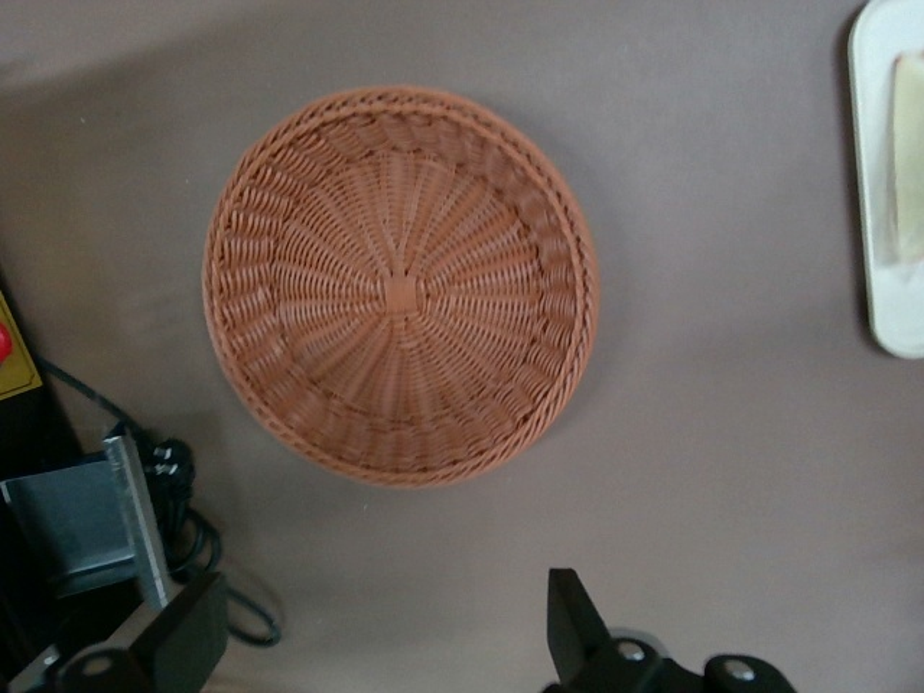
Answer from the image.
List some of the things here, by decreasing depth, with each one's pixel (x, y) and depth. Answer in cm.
yellow emergency stop box: [19, 374], 46.5 cm
round wicker basket: [400, 285], 45.3 cm
white tray: [884, 29], 39.1 cm

